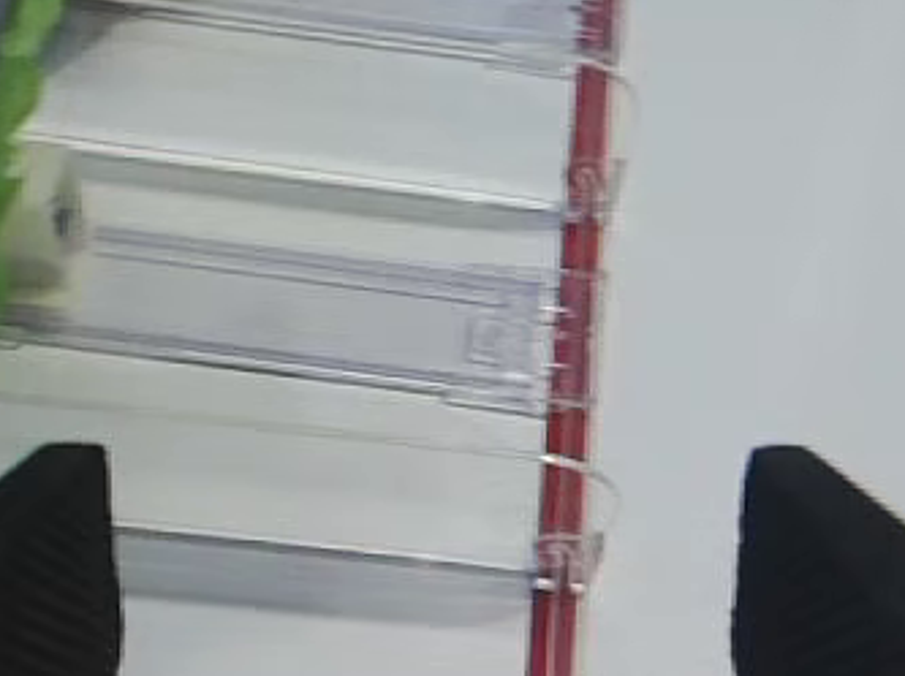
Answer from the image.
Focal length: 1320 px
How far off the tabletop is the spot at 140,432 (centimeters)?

0.0

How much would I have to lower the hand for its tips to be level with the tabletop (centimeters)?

16.7

